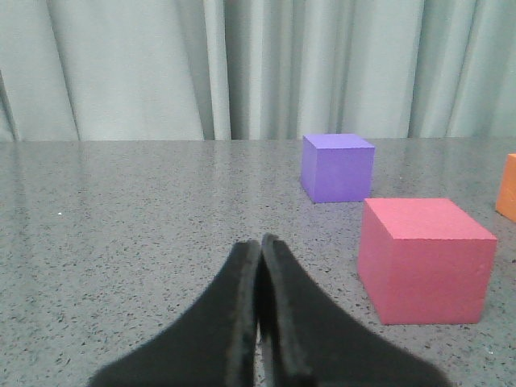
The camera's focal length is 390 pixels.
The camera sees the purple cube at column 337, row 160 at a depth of 15.7 inches.
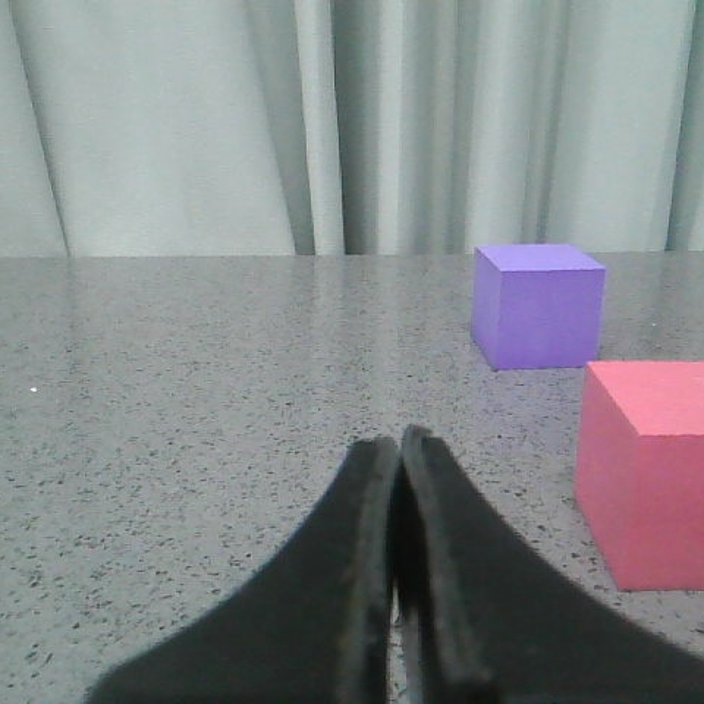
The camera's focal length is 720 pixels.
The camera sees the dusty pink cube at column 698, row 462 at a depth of 8.9 inches.
